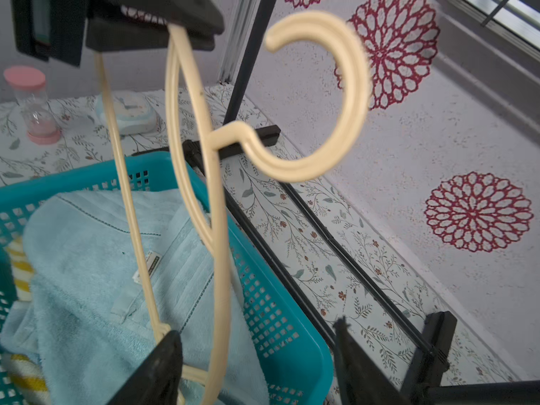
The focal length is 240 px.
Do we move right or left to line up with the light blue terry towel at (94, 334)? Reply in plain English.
The light blue terry towel at (94, 334) is positioned to the gripper's left.

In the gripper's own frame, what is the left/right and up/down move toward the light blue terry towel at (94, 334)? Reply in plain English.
Aligning the claw with the light blue terry towel at (94, 334) in the gripper's own frame takes 0.161 metres left and 0.117 metres down.

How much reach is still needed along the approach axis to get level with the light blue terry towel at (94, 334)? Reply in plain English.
Moving straight along its axis, the tool tip reaches the level of the light blue terry towel at (94, 334) after 0.092 metres.

